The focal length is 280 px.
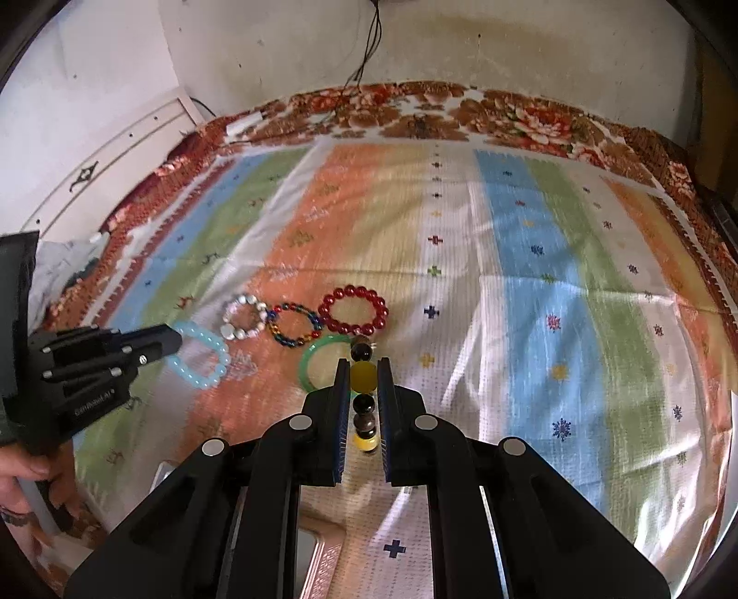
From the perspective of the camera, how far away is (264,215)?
455 millimetres

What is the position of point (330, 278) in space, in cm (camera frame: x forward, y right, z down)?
(34.3, -4.6, -2.8)

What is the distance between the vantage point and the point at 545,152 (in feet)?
1.749

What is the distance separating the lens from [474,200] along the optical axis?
0.413 metres

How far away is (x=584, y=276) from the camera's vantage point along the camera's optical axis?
294mm

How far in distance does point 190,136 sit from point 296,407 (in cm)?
114.6

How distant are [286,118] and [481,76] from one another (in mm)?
658

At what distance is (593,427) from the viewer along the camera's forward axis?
18.8 cm

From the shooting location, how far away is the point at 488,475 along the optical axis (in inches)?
2.40

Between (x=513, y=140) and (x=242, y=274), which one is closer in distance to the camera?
(x=242, y=274)

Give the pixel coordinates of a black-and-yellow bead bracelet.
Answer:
[363,374]

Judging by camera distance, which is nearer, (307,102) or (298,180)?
(298,180)

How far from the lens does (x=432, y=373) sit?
0.826ft

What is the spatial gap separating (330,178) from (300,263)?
23.1cm

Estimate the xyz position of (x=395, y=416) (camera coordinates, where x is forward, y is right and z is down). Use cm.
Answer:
(8.1, 0.8, 3.5)

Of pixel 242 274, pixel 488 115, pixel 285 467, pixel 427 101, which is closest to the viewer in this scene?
pixel 285 467

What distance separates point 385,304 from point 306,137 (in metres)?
0.619

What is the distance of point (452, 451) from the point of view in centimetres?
6.4
